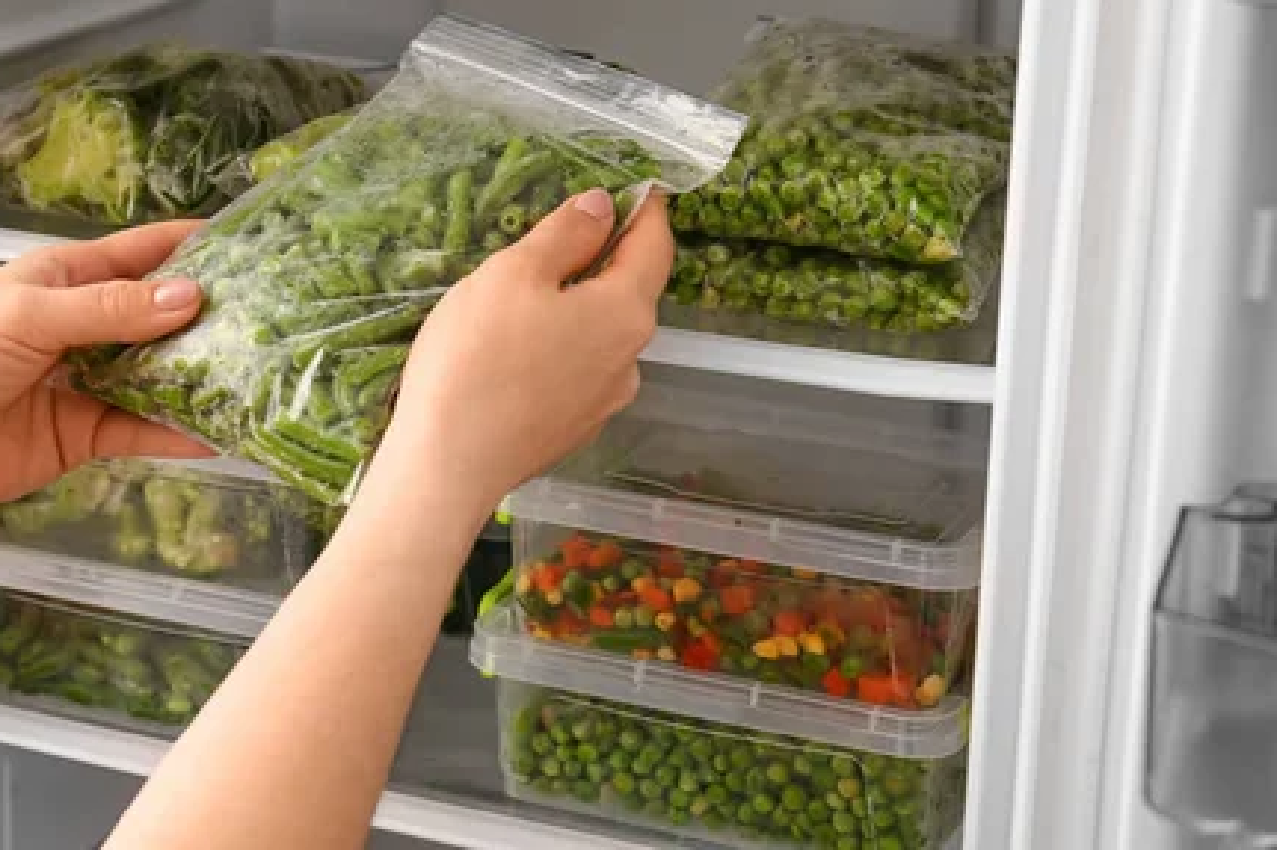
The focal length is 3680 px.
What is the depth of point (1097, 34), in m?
1.181
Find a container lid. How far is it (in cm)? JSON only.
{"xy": [712, 697], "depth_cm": 135.8}
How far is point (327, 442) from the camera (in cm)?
121.7
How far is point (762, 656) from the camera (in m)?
1.357
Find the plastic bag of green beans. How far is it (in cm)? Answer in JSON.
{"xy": [389, 244], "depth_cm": 125.1}
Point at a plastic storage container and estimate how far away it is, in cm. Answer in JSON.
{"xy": [762, 546], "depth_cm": 135.1}
